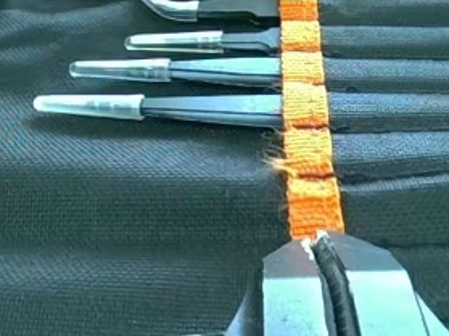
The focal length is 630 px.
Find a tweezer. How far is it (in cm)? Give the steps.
Location: (247, 71)
Edge pixels: (70, 72), (280, 72)
Size in the image = 280 - 70 = 210 px
True size ≈ 5.4 cm
Distance from the camera = focal length * true size / size in the image = 630 * 5.4 / 210 = 16.2 cm
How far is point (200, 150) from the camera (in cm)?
14.1
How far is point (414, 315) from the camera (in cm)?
7.4
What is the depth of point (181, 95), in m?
0.156
